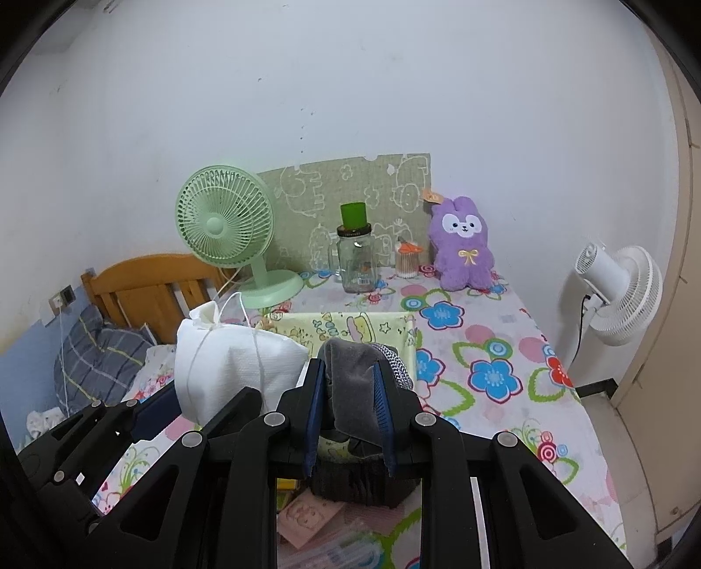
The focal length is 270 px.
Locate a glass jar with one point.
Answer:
(357, 258)

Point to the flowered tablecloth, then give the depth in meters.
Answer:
(491,350), 0.374 meters

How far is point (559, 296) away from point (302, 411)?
0.900 m

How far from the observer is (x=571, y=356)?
59.9 cm

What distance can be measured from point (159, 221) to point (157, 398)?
84.7cm

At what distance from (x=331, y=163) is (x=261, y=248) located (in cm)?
27.2

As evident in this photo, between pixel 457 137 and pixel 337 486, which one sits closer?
pixel 337 486

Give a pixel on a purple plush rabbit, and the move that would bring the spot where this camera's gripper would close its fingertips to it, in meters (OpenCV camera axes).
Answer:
(465, 245), offset (0.243, -0.150, 0.391)

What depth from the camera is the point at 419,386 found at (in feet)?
1.119

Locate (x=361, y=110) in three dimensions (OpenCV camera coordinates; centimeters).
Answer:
(3.0, -43.9, 51.2)

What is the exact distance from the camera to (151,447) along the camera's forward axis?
269 millimetres

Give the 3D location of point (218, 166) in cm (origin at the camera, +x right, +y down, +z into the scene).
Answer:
(-23.5, -24.1, 40.5)

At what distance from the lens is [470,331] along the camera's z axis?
0.422 meters

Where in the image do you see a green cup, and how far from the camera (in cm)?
(354, 216), 51.8 cm

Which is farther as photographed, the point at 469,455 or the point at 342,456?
the point at 342,456

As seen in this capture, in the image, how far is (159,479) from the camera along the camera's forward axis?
46 millimetres

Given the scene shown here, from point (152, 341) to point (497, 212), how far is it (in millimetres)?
1259

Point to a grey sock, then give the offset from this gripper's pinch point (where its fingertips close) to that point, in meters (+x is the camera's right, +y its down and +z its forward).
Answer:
(353, 385), offset (0.001, 0.000, -0.018)

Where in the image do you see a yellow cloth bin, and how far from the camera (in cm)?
(351, 326), 33.9 cm

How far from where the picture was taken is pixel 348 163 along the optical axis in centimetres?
58.4

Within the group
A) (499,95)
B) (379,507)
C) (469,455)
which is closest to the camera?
(469,455)

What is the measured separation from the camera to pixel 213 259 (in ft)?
1.661

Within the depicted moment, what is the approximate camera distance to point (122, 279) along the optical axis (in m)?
0.806
